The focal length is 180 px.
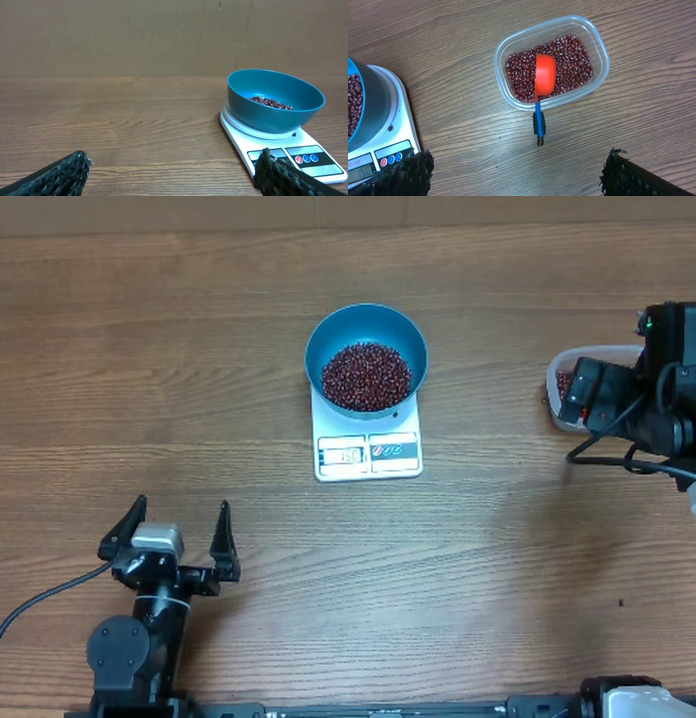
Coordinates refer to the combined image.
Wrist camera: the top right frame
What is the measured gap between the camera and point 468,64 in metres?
0.34

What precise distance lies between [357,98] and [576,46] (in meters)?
0.36

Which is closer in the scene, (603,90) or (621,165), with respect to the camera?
(621,165)

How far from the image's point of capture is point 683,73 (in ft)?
1.01

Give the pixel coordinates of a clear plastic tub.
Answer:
(599,49)

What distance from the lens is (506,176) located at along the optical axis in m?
0.31

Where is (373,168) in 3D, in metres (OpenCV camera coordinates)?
(-0.257, 0.125, 0.306)

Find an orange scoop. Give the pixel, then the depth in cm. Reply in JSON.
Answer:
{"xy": [545, 73], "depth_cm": 24.9}

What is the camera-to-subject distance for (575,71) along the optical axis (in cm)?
29.0

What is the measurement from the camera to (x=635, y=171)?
0.07 m

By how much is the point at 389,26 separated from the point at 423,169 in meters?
0.40

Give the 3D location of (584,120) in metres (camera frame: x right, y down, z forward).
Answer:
(0.113, 0.041, 0.309)

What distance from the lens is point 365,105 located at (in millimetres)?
234

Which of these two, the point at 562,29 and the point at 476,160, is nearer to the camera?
the point at 562,29

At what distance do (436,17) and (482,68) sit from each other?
14.7 centimetres

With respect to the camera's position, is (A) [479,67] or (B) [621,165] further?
(A) [479,67]

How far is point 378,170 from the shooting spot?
1.005 feet

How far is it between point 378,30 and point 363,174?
11.00 inches

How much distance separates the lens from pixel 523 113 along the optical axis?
1.045 ft
